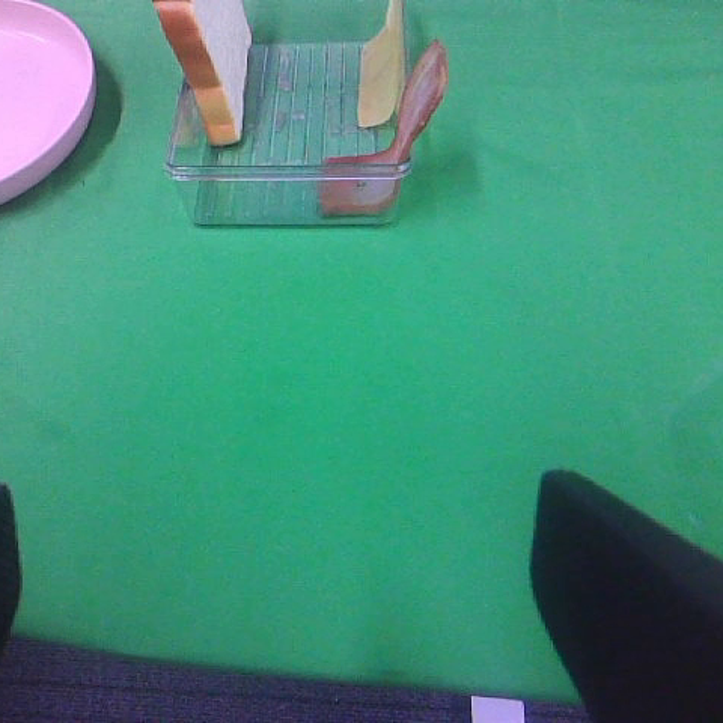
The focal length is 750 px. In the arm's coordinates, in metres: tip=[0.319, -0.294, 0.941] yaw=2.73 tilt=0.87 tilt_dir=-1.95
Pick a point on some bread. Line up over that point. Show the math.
Bread: at (210, 33)
Going straight down, the gripper lands at: (277, 663)
Offset right in the image: about -0.033 m
Offset up in the image: about 0.321 m
Image right, in the arm's axes = (cos(yaw), sin(yaw)) = (cos(2.73), sin(2.73)) = (-0.916, 0.400)
Image up, in the arm's axes = (-sin(yaw), cos(yaw)) = (-0.400, -0.916)
Move = offset right * image right + offset up * image up = -0.033 * (-0.916, 0.400) + 0.321 * (-0.400, -0.916) = (-0.098, -0.307) m
Target = tip + move = (0.319, -0.294) + (-0.098, -0.307) = (0.221, -0.601) m
Distance to move = sqrt((-0.098)^2 + (-0.307)^2) = 0.322 m
Lined up before moving (within 0.02 m)? 0.322 >= 0.02, so no
